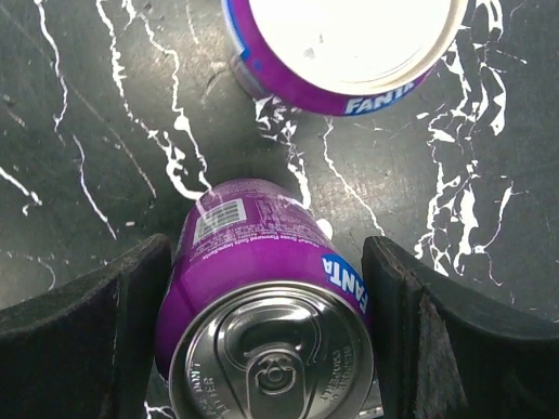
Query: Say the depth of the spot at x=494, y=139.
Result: 9.0 inches.
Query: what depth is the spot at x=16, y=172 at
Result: 8.2 inches.
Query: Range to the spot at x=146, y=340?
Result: 4.9 inches.
